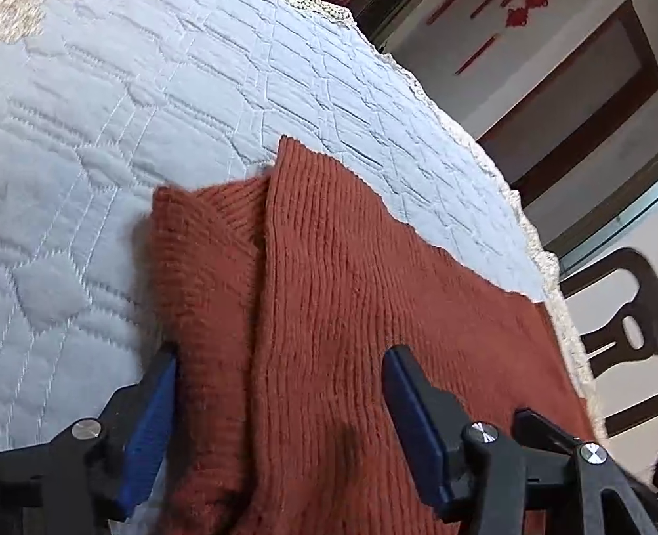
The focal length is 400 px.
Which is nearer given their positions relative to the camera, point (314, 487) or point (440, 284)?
point (314, 487)

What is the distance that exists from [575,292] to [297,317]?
3.029ft

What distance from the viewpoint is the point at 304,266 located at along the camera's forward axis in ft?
0.517

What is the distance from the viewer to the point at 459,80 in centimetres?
247.4

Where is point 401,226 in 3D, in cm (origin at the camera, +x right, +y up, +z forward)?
(4.5, 2.4, 24.3)

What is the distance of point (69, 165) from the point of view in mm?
124

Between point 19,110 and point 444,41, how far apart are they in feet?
10.791

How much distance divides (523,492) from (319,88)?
329 millimetres

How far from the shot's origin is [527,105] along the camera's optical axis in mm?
2335

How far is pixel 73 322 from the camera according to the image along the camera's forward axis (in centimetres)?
10.0

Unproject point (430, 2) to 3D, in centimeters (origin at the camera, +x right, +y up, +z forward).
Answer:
(96.3, 229.7, 293.7)

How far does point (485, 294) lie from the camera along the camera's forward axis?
0.279 metres

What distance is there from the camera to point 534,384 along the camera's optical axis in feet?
0.817

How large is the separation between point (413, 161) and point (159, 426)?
340 millimetres

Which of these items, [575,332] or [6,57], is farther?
[575,332]

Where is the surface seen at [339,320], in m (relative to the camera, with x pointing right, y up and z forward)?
(0.004, -0.020, 0.154)

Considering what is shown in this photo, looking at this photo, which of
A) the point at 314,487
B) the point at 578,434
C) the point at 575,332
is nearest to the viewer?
the point at 314,487

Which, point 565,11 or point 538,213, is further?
point 538,213

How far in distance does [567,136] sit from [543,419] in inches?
131.51

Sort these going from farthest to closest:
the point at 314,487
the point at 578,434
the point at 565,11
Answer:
the point at 565,11
the point at 578,434
the point at 314,487

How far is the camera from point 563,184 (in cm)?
277.3

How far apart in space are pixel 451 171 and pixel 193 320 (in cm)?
40.1

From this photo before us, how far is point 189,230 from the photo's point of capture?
5.11 inches
